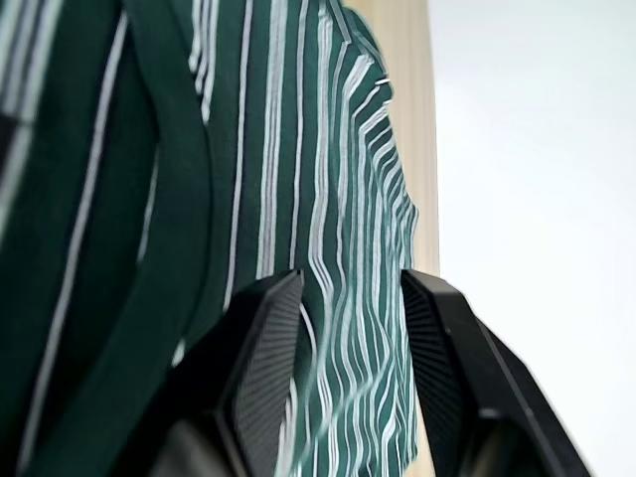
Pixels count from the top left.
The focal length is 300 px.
Determine whether pixel (533, 292) is positioned at a distance of less than 1 metre from the camera. Yes or no?

Yes.

What's the camera depth reading for pixel (82, 288), in metres?

Approx. 0.093 metres.

please estimate depth for pixel (56, 255)
[metres]

Approx. 0.088 metres.

Which is farther out, pixel (113, 66) or pixel (4, 328)?

Pixel (113, 66).

How much distance separates the camera from pixel (110, 387), in metres?

Approx. 0.095 metres.

Is the separation between pixel (82, 79) and the camera under 0.2 metres? Yes or no?

Yes.

Checking: how far is pixel (110, 387) from pixel (82, 79), in metres?

Approx. 0.097 metres.

